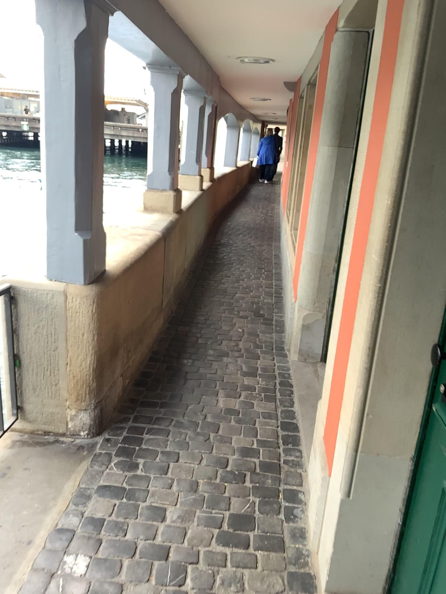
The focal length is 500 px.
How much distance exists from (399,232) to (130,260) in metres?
1.67

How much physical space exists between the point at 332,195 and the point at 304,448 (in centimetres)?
144

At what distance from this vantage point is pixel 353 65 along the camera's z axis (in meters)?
2.63

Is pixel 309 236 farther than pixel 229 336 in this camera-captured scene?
No

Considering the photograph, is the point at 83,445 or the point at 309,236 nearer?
the point at 83,445

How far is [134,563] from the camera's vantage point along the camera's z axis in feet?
5.49

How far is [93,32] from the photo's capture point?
2.03 m

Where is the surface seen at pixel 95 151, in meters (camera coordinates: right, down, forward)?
(-0.52, -0.57, 2.02)

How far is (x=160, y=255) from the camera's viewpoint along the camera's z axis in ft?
11.1

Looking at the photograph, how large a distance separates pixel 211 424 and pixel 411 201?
5.44 ft

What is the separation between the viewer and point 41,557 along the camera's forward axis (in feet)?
5.54

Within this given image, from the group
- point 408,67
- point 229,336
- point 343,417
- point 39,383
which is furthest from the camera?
point 229,336

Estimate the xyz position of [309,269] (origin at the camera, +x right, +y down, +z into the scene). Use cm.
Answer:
(54, -13, 310)

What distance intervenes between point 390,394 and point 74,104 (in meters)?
1.55

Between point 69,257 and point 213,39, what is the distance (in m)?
2.85

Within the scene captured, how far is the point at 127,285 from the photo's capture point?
262 centimetres

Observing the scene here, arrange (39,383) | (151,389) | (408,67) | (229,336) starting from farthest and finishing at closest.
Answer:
(229,336)
(151,389)
(39,383)
(408,67)

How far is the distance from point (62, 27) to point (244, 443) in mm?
1909

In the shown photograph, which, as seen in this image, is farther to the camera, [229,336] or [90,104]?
[229,336]

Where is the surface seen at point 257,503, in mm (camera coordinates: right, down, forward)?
(142, 850, 1982)

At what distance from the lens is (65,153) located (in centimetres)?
199

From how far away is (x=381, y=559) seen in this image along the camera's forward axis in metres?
1.48

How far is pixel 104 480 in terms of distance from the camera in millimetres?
2062
